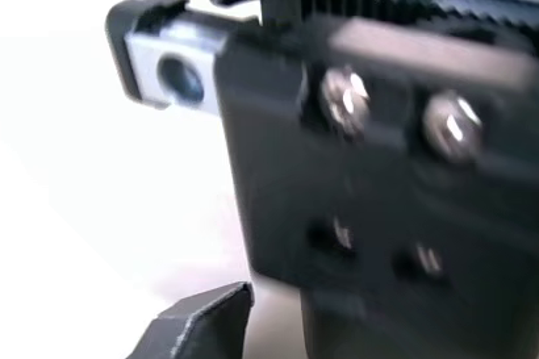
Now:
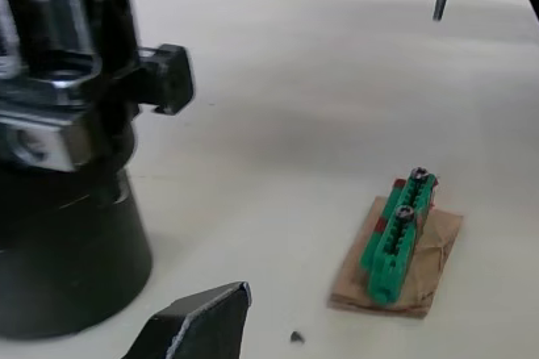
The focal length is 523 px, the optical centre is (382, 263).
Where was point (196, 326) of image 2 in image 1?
on the gripper
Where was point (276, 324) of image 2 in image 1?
out of view
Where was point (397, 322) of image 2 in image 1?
out of view
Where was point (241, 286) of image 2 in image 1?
on the gripper
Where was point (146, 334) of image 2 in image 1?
on the gripper
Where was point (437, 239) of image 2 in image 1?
out of view
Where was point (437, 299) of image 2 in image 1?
out of view
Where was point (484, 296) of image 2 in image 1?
out of view
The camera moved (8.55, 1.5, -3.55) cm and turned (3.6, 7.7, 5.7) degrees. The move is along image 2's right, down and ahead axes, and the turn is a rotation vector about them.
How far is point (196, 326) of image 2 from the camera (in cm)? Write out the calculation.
Match in image 1: it moves with the camera, so can't triangulate
Estimated depth ≈ 7.6 cm
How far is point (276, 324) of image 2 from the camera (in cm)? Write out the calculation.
Match in image 1: out of view, so can't triangulate
Estimated depth ≈ 13.9 cm
